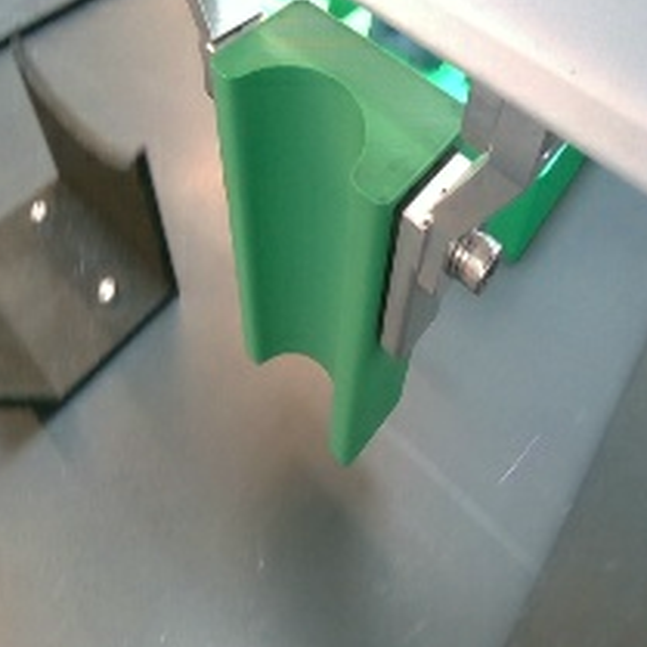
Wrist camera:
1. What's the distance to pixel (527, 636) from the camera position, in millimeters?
181 mm
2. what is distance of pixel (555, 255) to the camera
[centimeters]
29.5 cm
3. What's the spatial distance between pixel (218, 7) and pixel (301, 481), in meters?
0.152 m
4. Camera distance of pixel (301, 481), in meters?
0.223 m
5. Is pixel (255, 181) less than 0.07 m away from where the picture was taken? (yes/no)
no
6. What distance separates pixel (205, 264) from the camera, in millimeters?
288 mm
